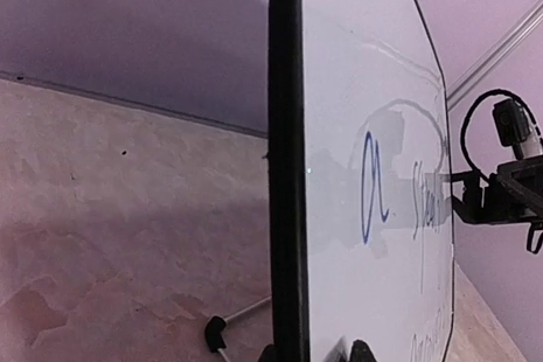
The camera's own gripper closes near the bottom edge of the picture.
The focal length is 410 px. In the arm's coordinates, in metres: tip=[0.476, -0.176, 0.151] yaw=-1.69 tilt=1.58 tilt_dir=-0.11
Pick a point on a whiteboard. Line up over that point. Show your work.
Whiteboard: at (371, 270)
Going straight down, the gripper lands at: (314, 359)
Gap right in the image: about 0.008 m
Gap up in the image: about 0.025 m
Image right, in the arm's axes = (cos(yaw), sin(yaw)) = (cos(-1.69), sin(-1.69)) = (-0.119, -0.993)
Image up, in the arm's axes = (-sin(yaw), cos(yaw)) = (0.993, -0.119)
Move = gap right * image right + gap up * image up = 0.008 * (-0.119, -0.993) + 0.025 * (0.993, -0.119) = (0.024, -0.011) m
New position = tip + move = (0.476, -0.176) + (0.024, -0.011) = (0.500, -0.187) m
Distance to move = sqrt(0.024^2 + (-0.011)^2) = 0.026 m
Lined up to begin with (within 0.02 m)? 0.026 >= 0.02, so no
